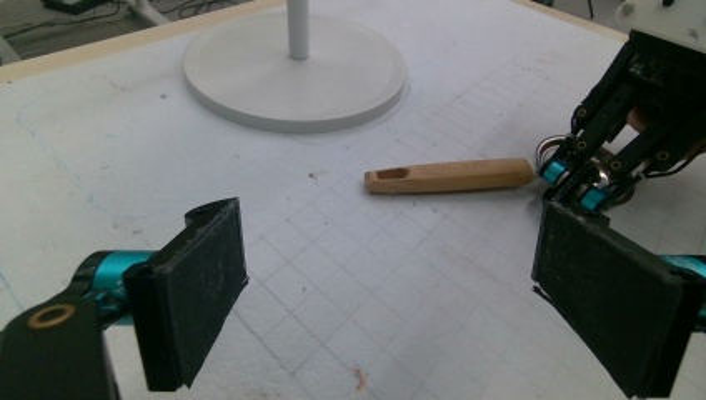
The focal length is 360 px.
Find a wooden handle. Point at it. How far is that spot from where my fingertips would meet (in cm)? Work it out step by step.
Where the fingertips would meet: at (384, 223), depth: about 11.4 cm
Wooden handle: at (503, 172), depth: about 25.4 cm
Forward = object depth - fingertip depth = 25.4 - 11.4 = 14.0 cm
Right of the fingertips: about 9.6 cm
Down from the fingertips: about -2.7 cm
Distance = sqrt(forward^2 + right^2 + down^2) = sqrt(14.0^2 + 9.6^2 + (-2.7)^2) = 17.2 cm
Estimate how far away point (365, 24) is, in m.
0.437
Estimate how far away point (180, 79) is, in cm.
32.1
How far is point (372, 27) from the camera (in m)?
0.434
